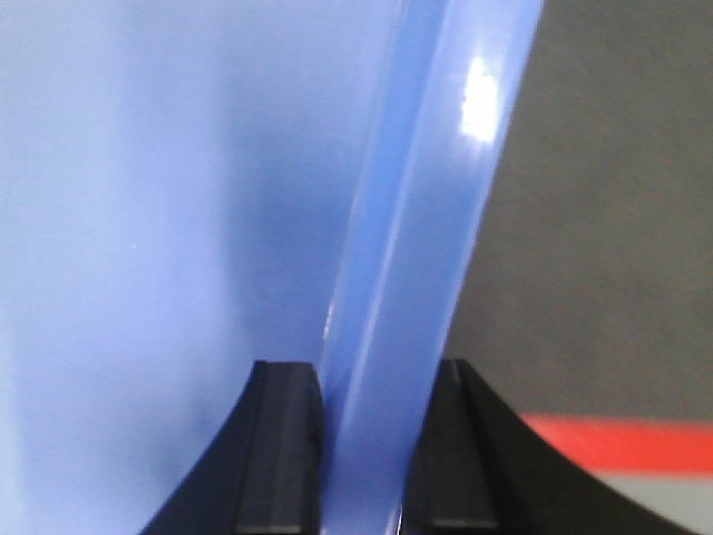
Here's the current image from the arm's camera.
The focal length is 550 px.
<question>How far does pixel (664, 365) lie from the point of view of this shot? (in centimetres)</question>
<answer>29.8 centimetres</answer>
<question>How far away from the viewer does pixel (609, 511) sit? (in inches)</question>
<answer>2.5 inches</answer>
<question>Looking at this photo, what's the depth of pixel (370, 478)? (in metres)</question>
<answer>0.094 metres</answer>
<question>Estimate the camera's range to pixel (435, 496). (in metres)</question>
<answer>0.075 metres</answer>
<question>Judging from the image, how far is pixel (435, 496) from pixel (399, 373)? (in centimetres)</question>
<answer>2.2 centimetres</answer>
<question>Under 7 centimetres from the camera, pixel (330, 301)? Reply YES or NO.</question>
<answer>NO</answer>
